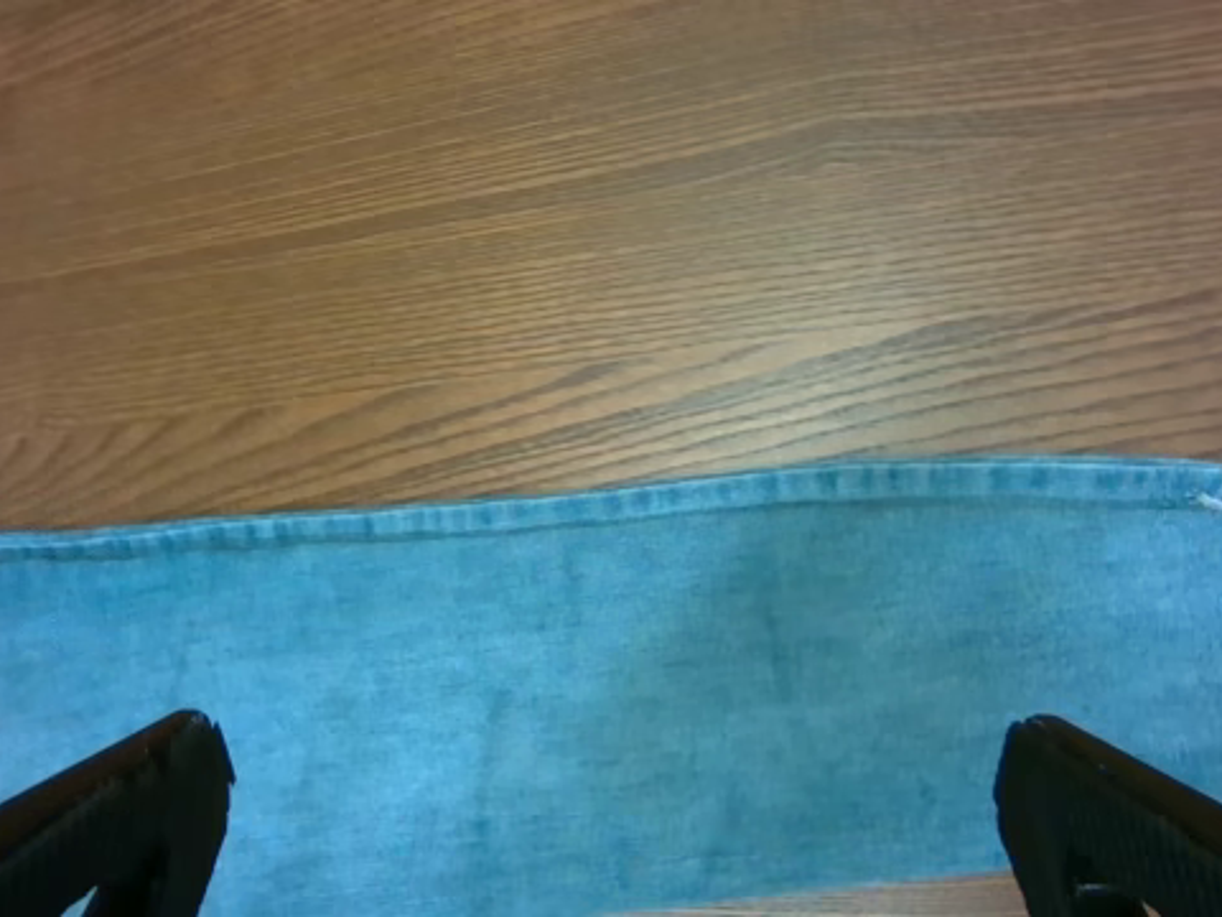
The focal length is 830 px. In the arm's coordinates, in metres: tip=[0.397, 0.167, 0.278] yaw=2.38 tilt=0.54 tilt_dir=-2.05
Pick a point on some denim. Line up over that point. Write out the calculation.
Denim: pixel (650, 696)
Spot straight below the gripper: (717, 587)
Gap right in the picture ≈ -0.030 m
Gap up in the picture ≈ -0.050 m
Picture right, in the arm's axes = (cos(yaw), sin(yaw)) = (cos(2.38), sin(2.38)) = (-0.724, 0.690)
Picture up, in the arm's axes = (-sin(yaw), cos(yaw)) = (-0.690, -0.724)
Move = gap right × picture right + gap up × picture up = -0.030 × (-0.724, 0.690) + (-0.050) × (-0.690, -0.724) = (0.056, 0.016) m
Target = tip + move = (0.397, 0.167) + (0.056, 0.016) = (0.453, 0.183) m
Distance to move = √(0.056² + 0.016²) = 0.058 m
Already lined up (within 0.02 m)? 0.058 ≥ 0.02, so no
